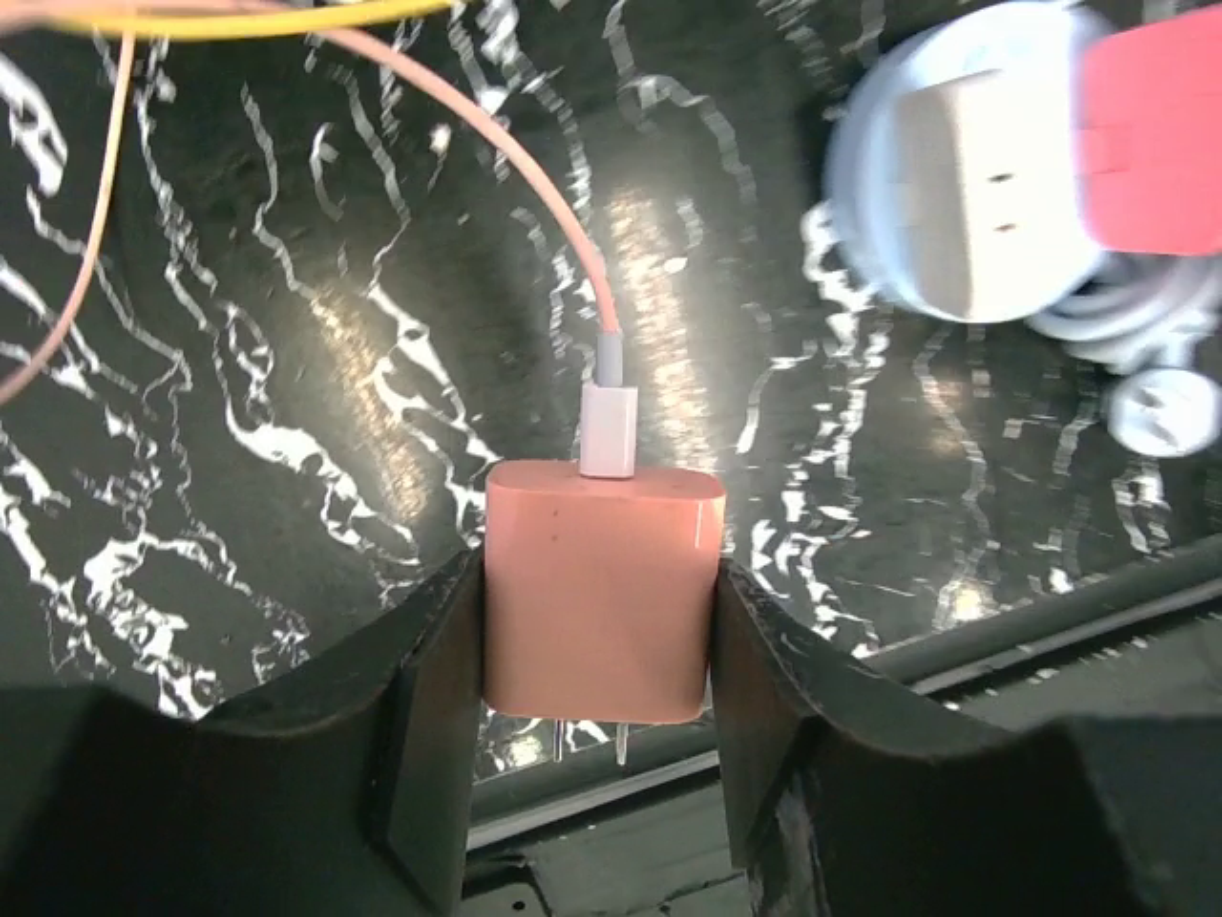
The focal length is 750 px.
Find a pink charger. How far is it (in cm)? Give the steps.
Pixel: (602, 593)
Endpoints: (590, 719), (613, 387)
Apparent span = sqrt((613 - 590)^2 + (719 - 387)^2) = 333 px
Actual span ≈ 5.9 cm
Depth = focal length * actual span / apparent span = 750 * 5.9 / 333 = 13.3 cm
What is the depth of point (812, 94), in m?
0.257
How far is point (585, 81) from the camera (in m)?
0.245
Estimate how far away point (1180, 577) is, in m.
0.361
